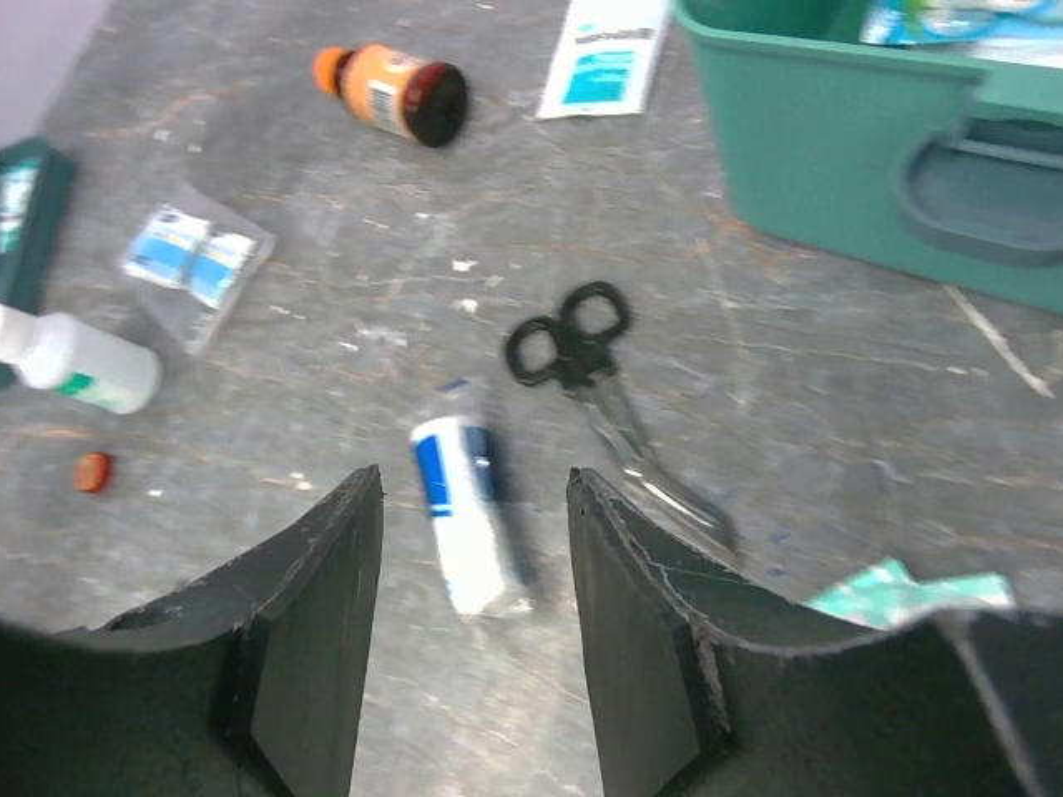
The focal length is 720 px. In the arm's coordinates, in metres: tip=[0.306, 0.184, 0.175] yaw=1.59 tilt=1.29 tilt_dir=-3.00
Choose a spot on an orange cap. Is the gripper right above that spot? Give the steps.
Orange cap: at (326, 62)
Where the gripper would land: (644, 580)
Error right in the image ≈ -0.155 m
Error up in the image ≈ 0.308 m
Image right, in the arm's axes = (cos(yaw), sin(yaw)) = (cos(1.59), sin(1.59)) = (-0.019, 1.000)
Image up, in the arm's axes = (-sin(yaw), cos(yaw)) = (-1.000, -0.019)
Move = error right × image right + error up × image up = -0.155 × (-0.019, 1.000) + 0.308 × (-1.000, -0.019) = (-0.305, -0.161) m
Goal = tip + move = (0.306, 0.184) + (-0.305, -0.161) = (0.001, 0.023) m
Length of the move = √((-0.305)² + (-0.161)²) = 0.345 m
Lined up (within 0.02 m)? 0.345 ≥ 0.02, so no
